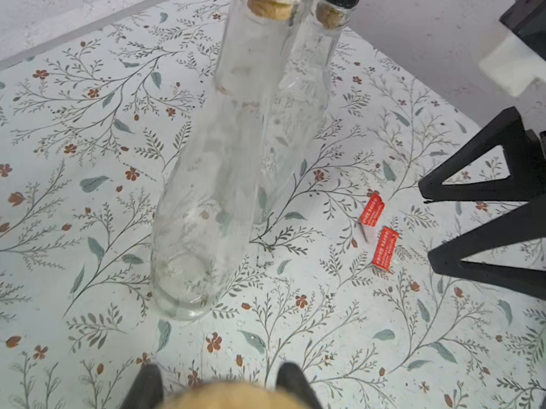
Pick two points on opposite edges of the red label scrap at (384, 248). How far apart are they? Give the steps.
Actual span ≈ 5.2 cm
Edge pixels: (379, 268), (391, 228)
Span in pixels = √((391 - 379)² + (268 - 228)²) = 42 px
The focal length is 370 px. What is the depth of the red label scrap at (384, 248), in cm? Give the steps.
Distance = focal length × actual span / span in pixels = 370 × 5.2 / 42 = 45.8 cm
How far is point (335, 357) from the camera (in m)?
0.366
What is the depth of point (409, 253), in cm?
44.1
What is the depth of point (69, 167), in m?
0.423
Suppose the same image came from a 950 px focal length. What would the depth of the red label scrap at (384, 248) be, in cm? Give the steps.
Distance = focal length × actual span / span in pixels = 950 × 5.2 / 42 = 117.6 cm
